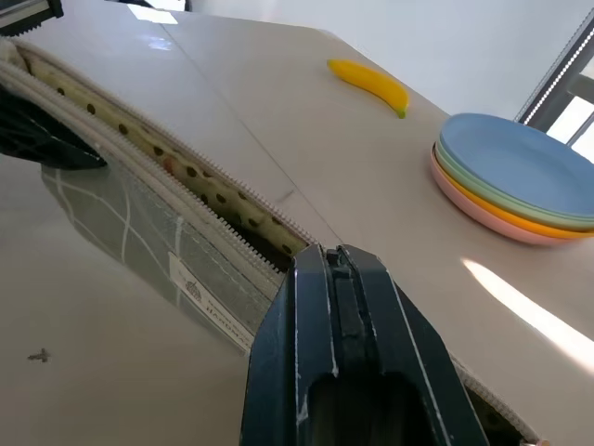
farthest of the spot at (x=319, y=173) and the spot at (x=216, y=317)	the spot at (x=319, y=173)
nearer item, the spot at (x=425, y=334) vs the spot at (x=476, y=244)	the spot at (x=425, y=334)
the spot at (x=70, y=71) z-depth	13.2 centimeters
